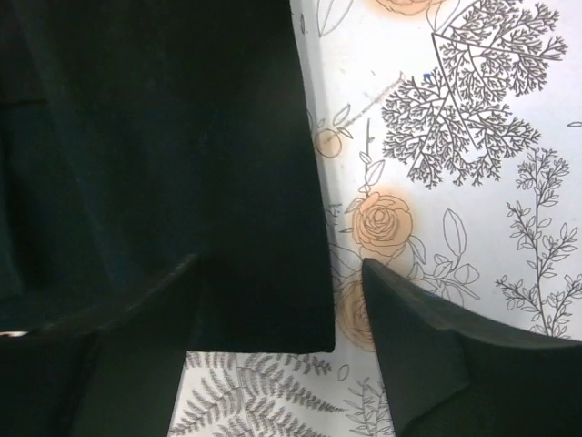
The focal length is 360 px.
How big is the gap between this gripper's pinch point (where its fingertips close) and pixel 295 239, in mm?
12

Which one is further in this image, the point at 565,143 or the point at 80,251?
the point at 80,251

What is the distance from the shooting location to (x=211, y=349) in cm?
16.7

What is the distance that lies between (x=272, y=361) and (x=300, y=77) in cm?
13.5

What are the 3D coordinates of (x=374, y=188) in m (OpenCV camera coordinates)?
(0.040, -0.015, 0.156)

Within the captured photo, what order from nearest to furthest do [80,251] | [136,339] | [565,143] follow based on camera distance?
[136,339] → [565,143] → [80,251]

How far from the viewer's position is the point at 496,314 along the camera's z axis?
152mm

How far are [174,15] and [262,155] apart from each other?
0.065 m

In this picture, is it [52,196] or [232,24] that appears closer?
[232,24]

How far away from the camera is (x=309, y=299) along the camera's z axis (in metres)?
0.158

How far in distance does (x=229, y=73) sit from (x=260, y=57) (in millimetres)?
14

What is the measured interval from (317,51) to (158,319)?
0.124m

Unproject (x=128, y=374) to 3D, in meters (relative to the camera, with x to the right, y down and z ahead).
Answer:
(-0.037, 0.036, 0.084)

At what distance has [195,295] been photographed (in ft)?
0.472

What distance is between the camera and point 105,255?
0.535 ft

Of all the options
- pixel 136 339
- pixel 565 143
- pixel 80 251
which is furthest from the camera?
pixel 80 251

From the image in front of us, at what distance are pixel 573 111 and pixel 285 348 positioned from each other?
5.98 inches

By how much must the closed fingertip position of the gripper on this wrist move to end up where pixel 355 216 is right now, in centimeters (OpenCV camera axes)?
(3.3, -2.0, 1.1)

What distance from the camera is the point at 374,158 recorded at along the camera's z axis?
0.507 feet

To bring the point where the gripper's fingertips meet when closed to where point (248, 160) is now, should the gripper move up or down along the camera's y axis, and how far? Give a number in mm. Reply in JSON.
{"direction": "up", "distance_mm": 43}

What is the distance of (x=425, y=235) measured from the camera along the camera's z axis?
15.4 centimetres

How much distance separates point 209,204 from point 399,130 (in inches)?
3.41

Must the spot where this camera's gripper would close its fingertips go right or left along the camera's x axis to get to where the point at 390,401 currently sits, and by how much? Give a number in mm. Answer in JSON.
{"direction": "right", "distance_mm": 35}

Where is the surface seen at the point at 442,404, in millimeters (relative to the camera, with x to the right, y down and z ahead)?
(34, 39, 76)

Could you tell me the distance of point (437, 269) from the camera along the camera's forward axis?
15.5 centimetres

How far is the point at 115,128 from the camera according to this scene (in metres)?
0.151

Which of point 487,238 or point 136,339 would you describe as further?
point 487,238
